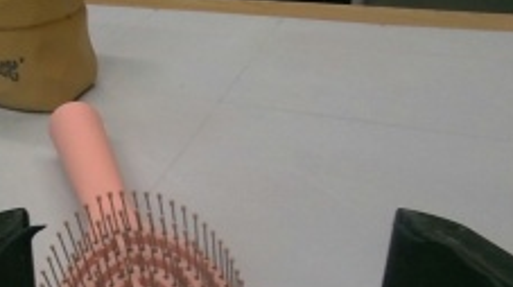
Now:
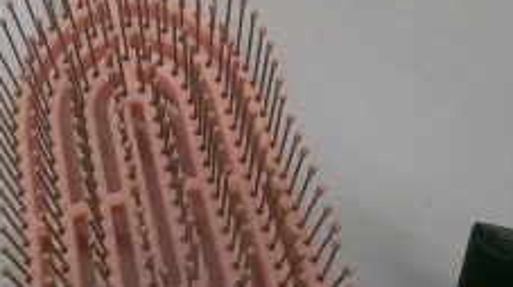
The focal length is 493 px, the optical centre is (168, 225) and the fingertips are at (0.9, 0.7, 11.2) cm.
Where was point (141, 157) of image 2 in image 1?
out of view
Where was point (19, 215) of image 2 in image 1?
out of view
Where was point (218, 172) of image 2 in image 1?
out of view
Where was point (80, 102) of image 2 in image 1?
out of view
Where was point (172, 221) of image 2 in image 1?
out of view
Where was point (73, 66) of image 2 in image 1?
[95, 281]
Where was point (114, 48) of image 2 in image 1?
[123, 265]
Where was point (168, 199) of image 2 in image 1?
out of view
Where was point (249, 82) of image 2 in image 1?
[218, 276]
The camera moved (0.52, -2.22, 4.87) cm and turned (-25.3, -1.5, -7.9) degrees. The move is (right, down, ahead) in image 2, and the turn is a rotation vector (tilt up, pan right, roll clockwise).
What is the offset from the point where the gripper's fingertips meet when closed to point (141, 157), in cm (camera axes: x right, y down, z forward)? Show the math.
In image 1: out of view, so can't triangulate
Estimated depth ≈ 12.6 cm
Right of the camera = (x - centre x) * depth / focal length = (141 - 168) * 12.6 / 493 = -0.7 cm
Down from the camera = (y - centre y) * depth / focal length = (157 - 225) * 12.6 / 493 = -1.7 cm
Offset = (right, down, depth) - fingertips = (-0.7, -1.7, 12.6) - (0.9, 0.7, 11.2) = (-1.6, -2.4, 1.4) cm
Between the fingers? no
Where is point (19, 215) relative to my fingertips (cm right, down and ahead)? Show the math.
In image 1: out of view, so can't triangulate
Estimated depth ≈ 12.5 cm
Right of the camera = (x - centre x) * depth / focal length = (19 - 168) * 12.5 / 493 = -3.8 cm
Down from the camera = (y - centre y) * depth / focal length = (215 - 225) * 12.5 / 493 = -0.3 cm
Offset = (right, down, depth) - fingertips = (-3.8, -0.3, 12.5) - (0.9, 0.7, 11.2) = (-4.7, -1.0, 1.3) cm
Between the fingers? no
